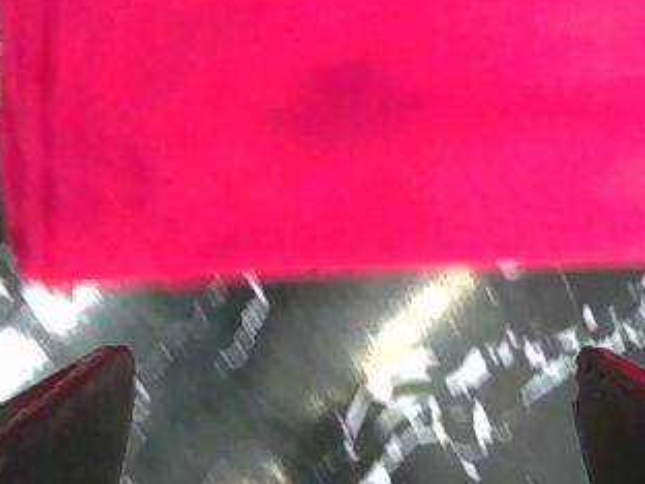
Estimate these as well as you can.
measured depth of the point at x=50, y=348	21.4 cm.
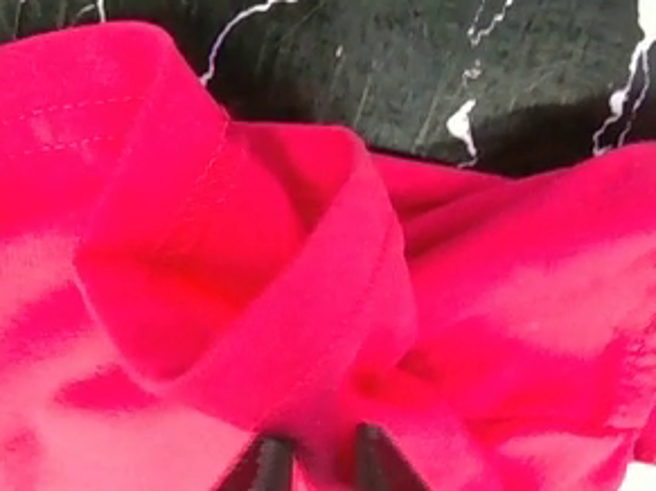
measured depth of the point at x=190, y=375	14.5 cm.
